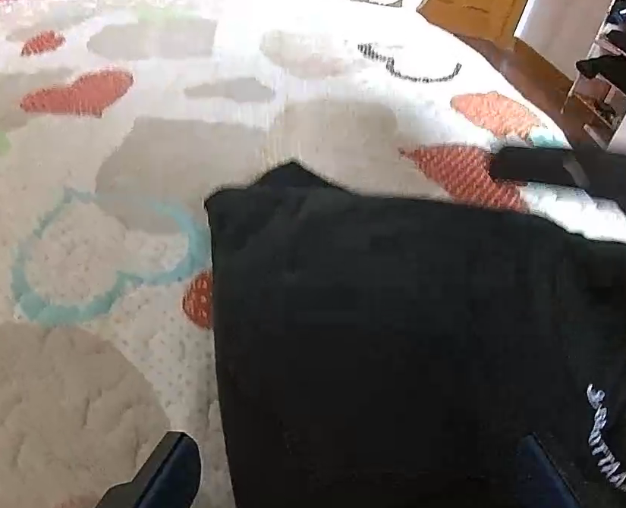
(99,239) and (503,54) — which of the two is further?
(503,54)

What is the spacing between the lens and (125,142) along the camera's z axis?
0.904 feet

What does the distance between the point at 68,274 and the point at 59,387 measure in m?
0.06

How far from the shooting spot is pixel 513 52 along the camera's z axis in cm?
275.6

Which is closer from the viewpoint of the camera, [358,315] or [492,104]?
[358,315]

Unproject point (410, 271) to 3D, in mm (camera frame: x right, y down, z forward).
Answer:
(36, 6, 172)

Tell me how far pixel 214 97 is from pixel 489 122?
0.736ft

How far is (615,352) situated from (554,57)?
2981 millimetres

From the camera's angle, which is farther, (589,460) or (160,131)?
(160,131)

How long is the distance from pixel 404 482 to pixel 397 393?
2.9cm

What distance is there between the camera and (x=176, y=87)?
1.123ft

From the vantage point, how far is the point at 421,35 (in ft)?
1.81

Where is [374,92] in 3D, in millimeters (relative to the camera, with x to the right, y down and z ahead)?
(49, -137, 375)

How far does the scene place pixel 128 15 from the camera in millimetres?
441

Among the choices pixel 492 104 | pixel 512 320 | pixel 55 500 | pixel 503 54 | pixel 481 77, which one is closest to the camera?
pixel 55 500

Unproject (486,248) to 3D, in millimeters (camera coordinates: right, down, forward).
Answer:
(71, -3, 184)

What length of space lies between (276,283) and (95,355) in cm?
7.8

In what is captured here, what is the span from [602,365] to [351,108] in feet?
0.85

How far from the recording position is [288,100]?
344 millimetres

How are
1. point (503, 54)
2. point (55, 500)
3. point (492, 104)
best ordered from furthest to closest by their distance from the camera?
point (503, 54), point (492, 104), point (55, 500)

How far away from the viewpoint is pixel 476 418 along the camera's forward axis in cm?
13.5

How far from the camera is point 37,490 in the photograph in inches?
4.90

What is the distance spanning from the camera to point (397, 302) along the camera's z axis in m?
0.16
